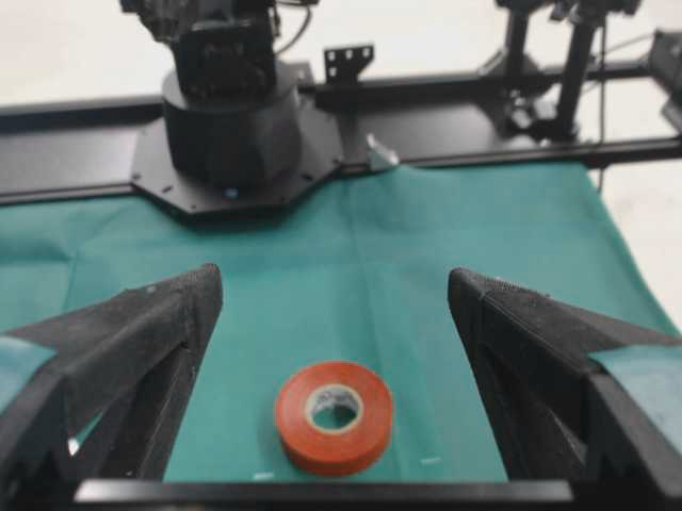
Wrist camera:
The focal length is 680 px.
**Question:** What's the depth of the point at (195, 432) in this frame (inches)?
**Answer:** 17.6 inches

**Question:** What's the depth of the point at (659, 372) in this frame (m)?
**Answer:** 0.084 metres

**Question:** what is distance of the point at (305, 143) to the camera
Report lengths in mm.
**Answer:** 687 millimetres

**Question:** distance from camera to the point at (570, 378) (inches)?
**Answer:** 3.6 inches

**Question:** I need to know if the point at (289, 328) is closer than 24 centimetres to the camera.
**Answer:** no

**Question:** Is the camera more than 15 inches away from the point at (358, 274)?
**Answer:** yes

